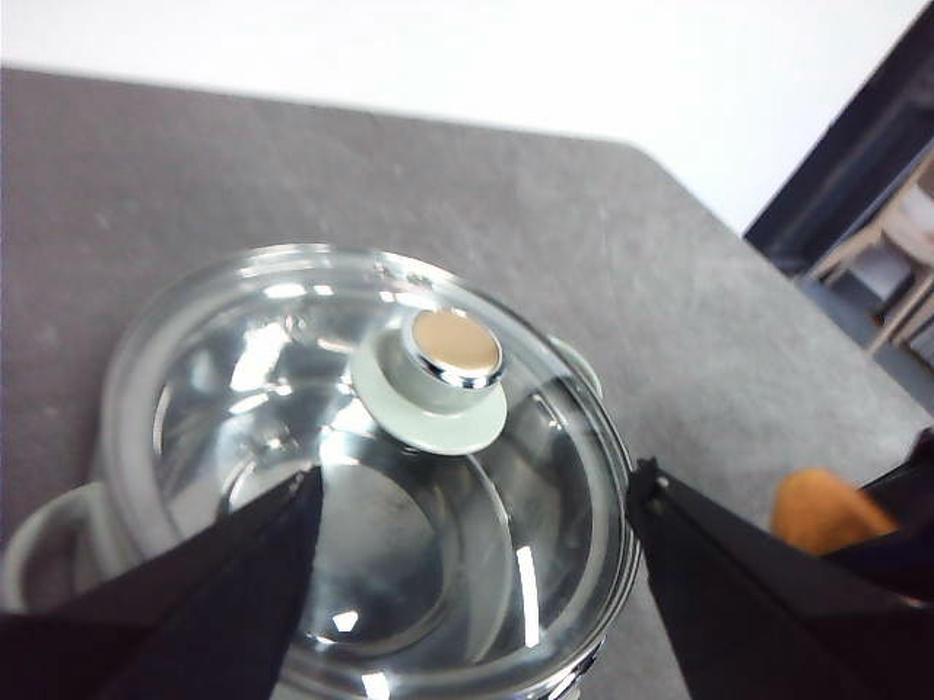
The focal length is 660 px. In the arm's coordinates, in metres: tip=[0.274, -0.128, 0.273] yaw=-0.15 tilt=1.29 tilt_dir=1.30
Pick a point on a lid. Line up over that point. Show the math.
Lid: at (372, 454)
Where the gripper would land: below the image
Gap right in the image ≈ 0.016 m
Gap up in the image ≈ 0.208 m
Image right, in the arm's axes = (cos(yaw), sin(yaw)) = (cos(-0.15), sin(-0.15)) = (0.989, -0.149)
Image up, in the arm's axes = (-sin(yaw), cos(yaw)) = (0.149, 0.989)
Move = gap right × image right + gap up × image up = 0.016 × (0.989, -0.149) + 0.208 × (0.149, 0.989) = (0.047, 0.203) m
New position = tip + move = (0.274, -0.128) + (0.047, 0.203) = (0.321, 0.075) m
Distance to move = √(0.047² + 0.203²) = 0.208 m
Lined up before the move (within 0.02 m)? 0.208 ≥ 0.02, so no
